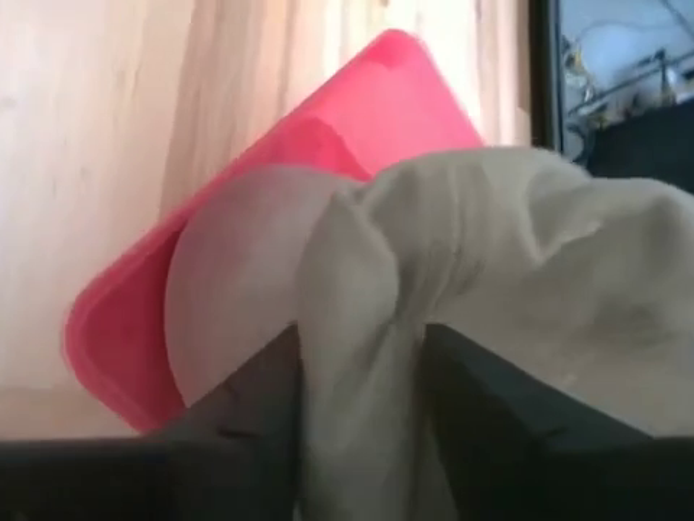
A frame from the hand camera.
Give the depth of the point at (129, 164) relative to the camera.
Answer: About 18.9 cm.
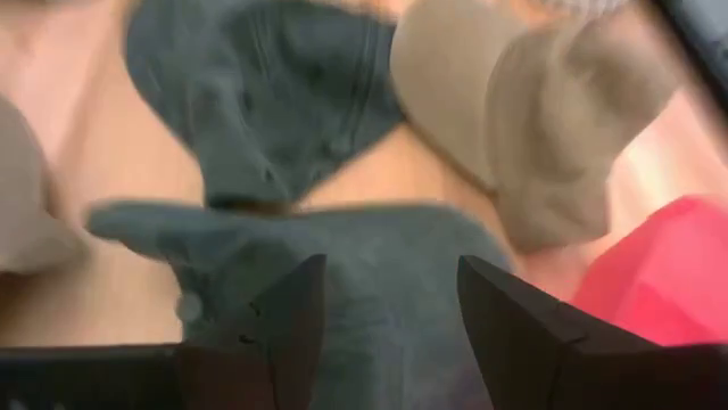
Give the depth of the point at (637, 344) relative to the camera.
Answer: About 6.0 cm.
